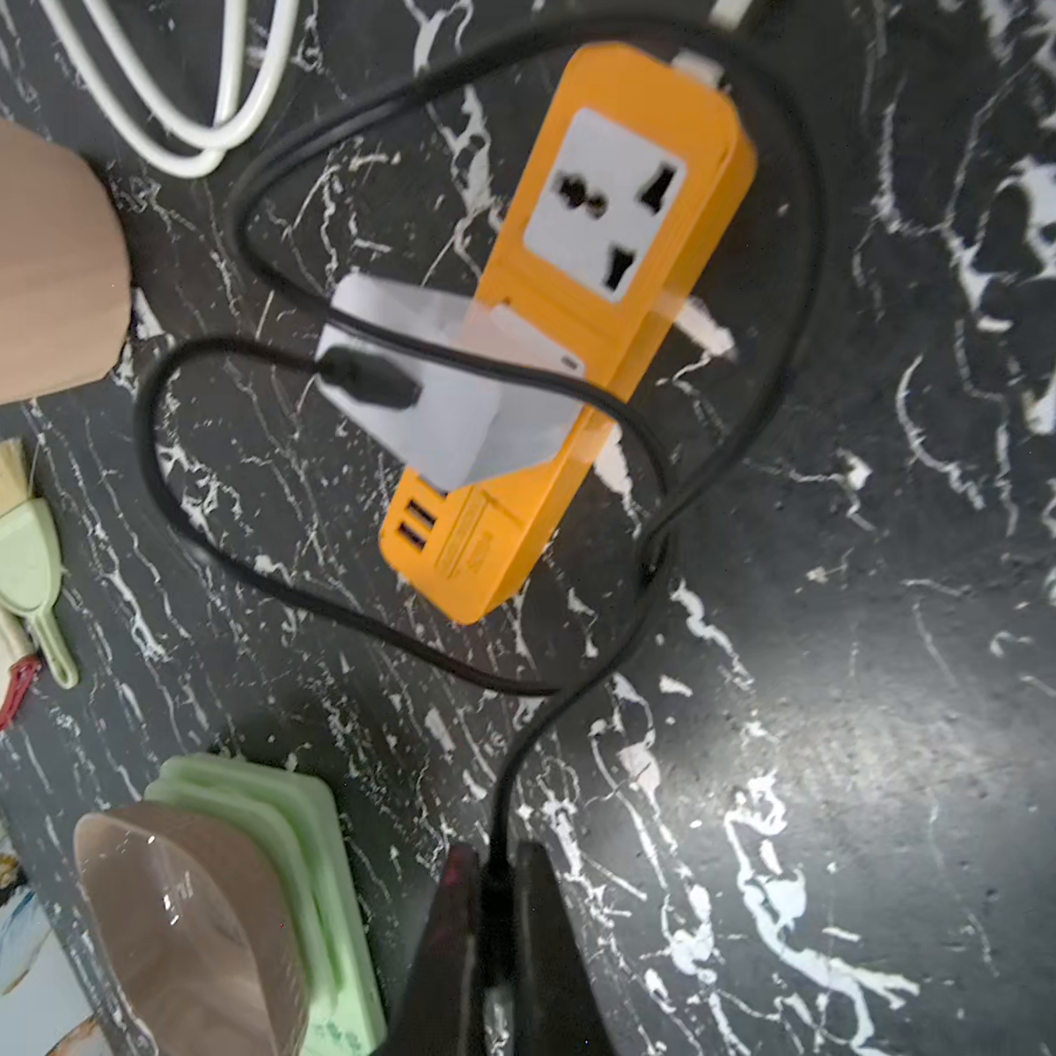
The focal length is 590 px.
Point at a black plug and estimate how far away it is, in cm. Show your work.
Pixel: (370, 379)
Opposite edges: (318, 363), (421, 393)
Apparent size = √((421 - 318)² + (393 - 363)²) = 107 px
True size ≈ 2.2 cm
Distance = focal length × true size / apparent size = 590 × 2.2 / 107 = 12.1 cm
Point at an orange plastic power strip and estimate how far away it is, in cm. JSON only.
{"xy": [465, 540], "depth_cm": 20.0}
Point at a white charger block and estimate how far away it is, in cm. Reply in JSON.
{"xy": [476, 430], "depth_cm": 12.7}
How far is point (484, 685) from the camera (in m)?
0.246
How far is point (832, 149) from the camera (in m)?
0.153
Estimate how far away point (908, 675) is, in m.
0.172
